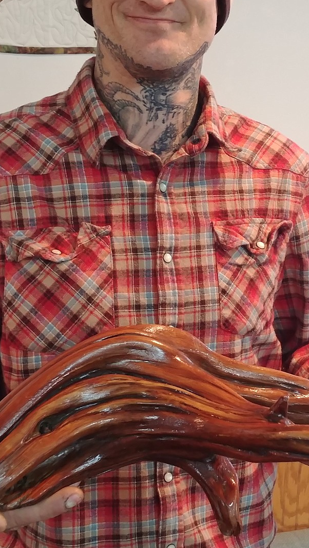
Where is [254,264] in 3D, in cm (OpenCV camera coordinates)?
(13, -1, 97)

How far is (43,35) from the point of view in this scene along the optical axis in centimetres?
168

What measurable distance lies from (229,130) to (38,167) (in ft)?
0.88

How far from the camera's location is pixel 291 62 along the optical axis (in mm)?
1886

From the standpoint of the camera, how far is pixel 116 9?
0.92 metres

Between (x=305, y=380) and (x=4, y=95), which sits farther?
(x=4, y=95)

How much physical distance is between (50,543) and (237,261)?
16.3 inches

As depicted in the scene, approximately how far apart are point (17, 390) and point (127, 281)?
22 cm

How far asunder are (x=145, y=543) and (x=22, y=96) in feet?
3.57

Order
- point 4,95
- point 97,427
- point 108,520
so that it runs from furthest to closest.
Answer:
point 4,95
point 108,520
point 97,427

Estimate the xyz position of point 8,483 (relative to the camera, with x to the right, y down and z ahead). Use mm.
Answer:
(-135, 195, 710)

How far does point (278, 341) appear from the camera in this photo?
1.05 meters

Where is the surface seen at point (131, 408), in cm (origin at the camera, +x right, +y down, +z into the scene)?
(-2, 13, 75)

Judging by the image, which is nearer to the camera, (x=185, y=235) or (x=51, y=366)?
(x=51, y=366)

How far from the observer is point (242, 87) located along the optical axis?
6.08 feet

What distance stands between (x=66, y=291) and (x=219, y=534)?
355mm

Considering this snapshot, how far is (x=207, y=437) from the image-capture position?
74 centimetres

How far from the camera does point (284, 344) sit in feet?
3.60

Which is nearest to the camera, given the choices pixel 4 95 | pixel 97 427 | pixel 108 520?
pixel 97 427

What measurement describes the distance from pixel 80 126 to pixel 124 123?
0.06 m

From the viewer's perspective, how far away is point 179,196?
962mm

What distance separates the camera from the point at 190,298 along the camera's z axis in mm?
937

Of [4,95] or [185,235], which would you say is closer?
[185,235]
